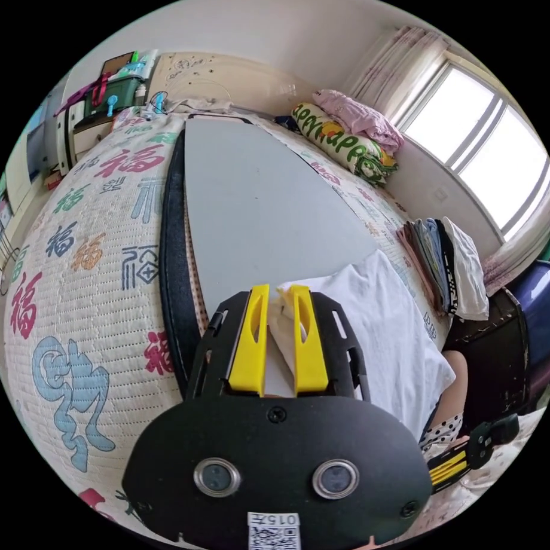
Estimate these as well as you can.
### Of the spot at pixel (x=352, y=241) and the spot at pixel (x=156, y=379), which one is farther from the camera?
spot at pixel (x=352, y=241)

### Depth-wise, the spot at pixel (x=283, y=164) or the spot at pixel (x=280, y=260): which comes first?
spot at pixel (x=280, y=260)

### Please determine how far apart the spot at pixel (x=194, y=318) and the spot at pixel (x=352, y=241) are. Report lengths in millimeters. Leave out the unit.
508

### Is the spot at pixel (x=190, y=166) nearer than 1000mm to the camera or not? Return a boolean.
true

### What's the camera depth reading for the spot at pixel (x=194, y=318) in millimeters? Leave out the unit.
248

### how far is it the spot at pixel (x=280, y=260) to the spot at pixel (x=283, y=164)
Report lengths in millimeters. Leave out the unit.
617

